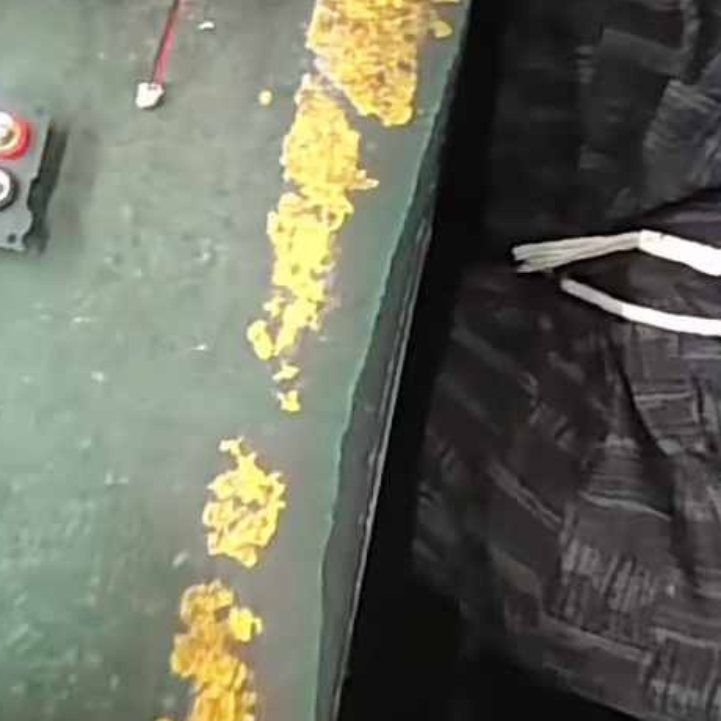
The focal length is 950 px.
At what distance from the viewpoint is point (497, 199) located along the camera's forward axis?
1.722ft

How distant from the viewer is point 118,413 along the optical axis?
347 mm

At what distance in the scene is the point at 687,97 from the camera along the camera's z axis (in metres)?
0.432

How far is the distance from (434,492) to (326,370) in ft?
0.461

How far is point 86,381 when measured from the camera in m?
0.346

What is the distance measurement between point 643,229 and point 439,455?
142 mm

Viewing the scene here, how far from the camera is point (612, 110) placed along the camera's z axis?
464mm

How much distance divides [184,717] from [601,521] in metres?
0.188

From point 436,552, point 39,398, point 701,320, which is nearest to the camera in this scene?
point 39,398

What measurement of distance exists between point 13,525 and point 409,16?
236mm

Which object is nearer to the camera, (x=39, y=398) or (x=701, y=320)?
(x=39, y=398)

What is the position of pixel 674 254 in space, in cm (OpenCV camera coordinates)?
(14.5, -5.1, 44.7)

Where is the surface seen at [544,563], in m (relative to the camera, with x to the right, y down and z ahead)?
(0.078, 0.083, 0.434)

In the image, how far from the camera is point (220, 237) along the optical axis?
349 mm

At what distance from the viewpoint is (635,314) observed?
441 millimetres

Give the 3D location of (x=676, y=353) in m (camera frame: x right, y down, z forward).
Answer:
(0.137, -0.006, 0.429)

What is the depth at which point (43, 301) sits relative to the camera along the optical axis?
34.6 centimetres

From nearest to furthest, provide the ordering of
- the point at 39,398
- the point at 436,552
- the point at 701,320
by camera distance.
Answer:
the point at 39,398 → the point at 701,320 → the point at 436,552

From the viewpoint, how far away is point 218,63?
1.144 ft

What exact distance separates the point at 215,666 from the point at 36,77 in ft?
0.729

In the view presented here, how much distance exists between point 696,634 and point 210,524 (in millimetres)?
209

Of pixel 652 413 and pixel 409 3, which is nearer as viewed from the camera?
pixel 409 3

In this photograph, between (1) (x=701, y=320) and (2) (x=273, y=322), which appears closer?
(2) (x=273, y=322)
